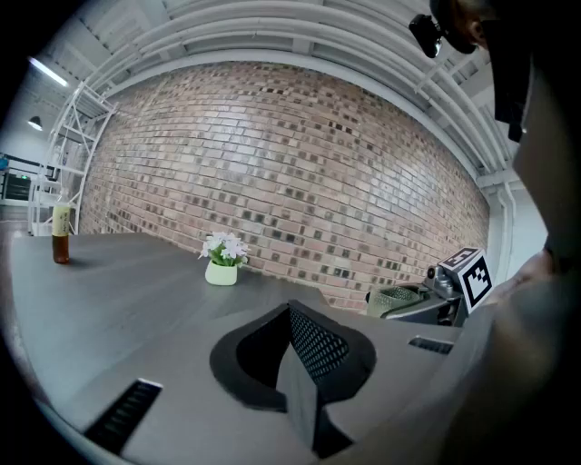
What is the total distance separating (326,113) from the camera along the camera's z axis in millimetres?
733

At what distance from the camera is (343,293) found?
2.492 feet

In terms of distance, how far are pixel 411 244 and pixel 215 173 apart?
1371mm

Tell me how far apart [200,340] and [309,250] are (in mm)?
618

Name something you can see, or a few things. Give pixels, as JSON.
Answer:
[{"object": "cup", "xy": [398, 299]}]

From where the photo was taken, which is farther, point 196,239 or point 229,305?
point 196,239

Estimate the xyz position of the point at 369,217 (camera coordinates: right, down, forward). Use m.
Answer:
(0.486, -0.081, 0.761)

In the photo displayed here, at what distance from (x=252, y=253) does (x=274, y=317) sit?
0.670 meters

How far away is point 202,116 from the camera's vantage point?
2.214ft

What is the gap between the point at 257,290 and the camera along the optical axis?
53.2 cm

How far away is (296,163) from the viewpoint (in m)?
0.726

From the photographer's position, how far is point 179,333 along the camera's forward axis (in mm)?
201

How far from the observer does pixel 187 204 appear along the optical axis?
687mm

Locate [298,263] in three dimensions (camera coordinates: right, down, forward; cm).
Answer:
(4.5, 18.1, 73.8)

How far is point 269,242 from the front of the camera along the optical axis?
72.5cm

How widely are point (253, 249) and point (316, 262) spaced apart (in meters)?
0.352

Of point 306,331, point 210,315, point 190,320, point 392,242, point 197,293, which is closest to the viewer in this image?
point 306,331

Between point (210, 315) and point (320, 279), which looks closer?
point (210, 315)
